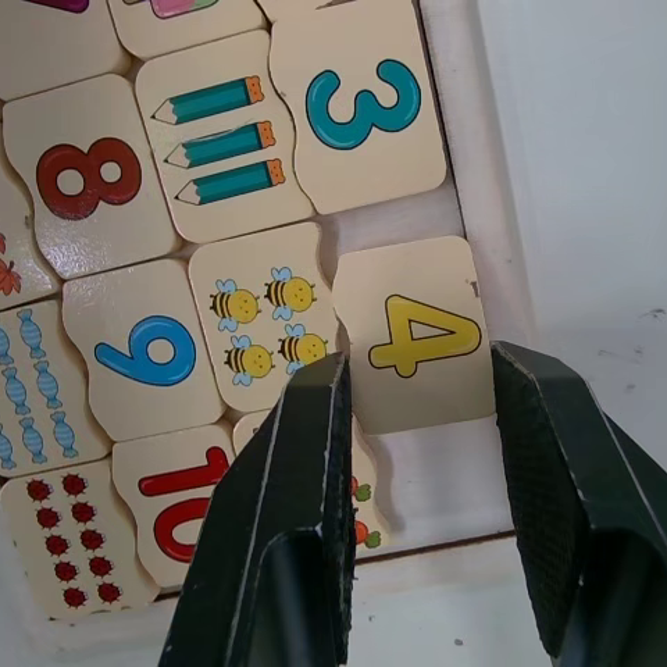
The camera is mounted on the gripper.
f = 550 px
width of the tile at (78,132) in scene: 0.026 meters.
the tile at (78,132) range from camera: 0.107 meters.
